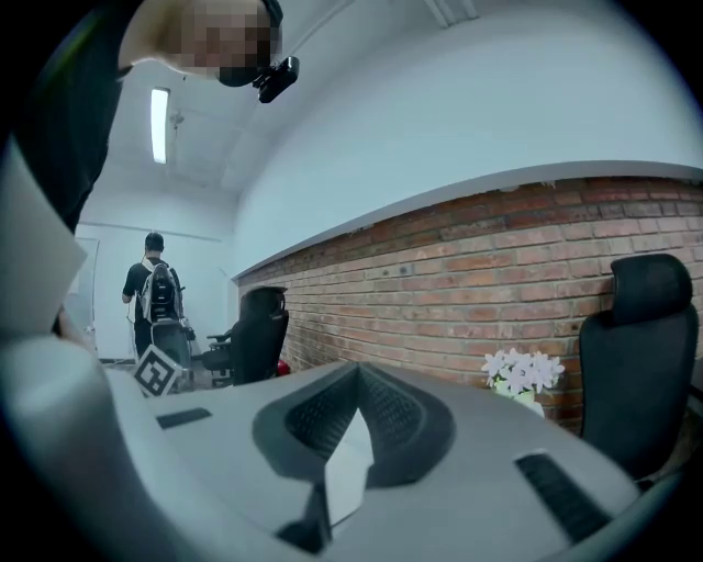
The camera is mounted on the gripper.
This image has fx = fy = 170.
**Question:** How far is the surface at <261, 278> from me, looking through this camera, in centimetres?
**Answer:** 179

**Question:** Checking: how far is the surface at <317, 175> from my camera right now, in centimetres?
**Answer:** 92

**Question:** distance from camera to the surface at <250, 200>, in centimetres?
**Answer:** 209

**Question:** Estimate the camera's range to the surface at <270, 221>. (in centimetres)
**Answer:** 139

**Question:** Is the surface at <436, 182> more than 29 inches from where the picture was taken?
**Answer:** no

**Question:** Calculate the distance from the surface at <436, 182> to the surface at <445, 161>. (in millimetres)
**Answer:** 84

